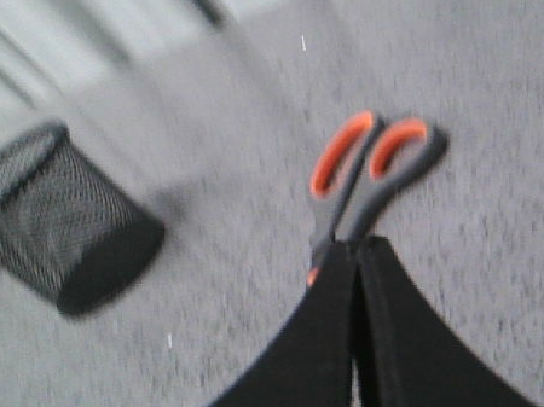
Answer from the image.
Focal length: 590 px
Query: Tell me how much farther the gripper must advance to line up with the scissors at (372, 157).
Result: 20.0 cm.
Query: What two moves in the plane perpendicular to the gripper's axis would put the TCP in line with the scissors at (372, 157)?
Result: Right: 0.9 cm / down: 6.1 cm.
